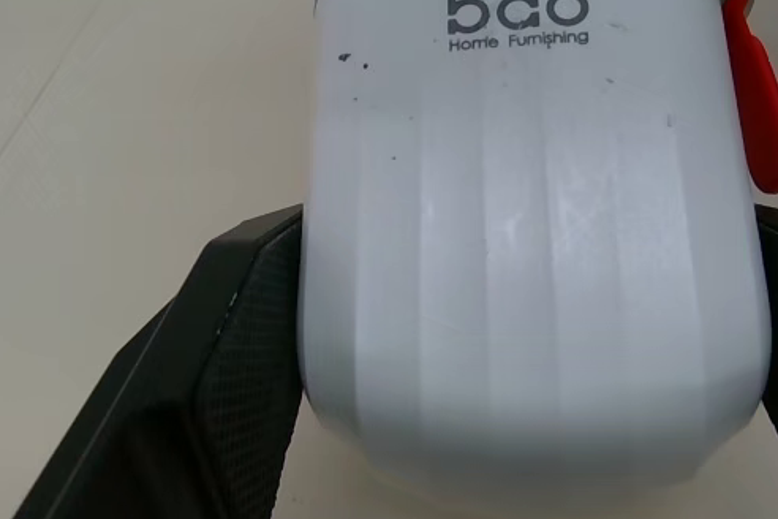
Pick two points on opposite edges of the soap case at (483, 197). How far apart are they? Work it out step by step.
Actual size ≈ 5.8 cm
Edges: (310, 188), (754, 213)
Apparent size = √((754 − 310)² + (213 − 188)²) = 445 px
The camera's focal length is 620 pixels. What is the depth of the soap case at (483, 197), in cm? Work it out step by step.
Depth = focal length × actual size ÷ apparent size = 620 × 5.8 ÷ 445 = 8.1 cm
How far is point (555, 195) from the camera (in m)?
0.076
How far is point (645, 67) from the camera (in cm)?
8.3
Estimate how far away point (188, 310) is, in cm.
6.5
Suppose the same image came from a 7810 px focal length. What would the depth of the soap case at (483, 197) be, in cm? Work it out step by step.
Depth = focal length × actual size ÷ apparent size = 7810 × 5.8 ÷ 445 = 101.8 cm
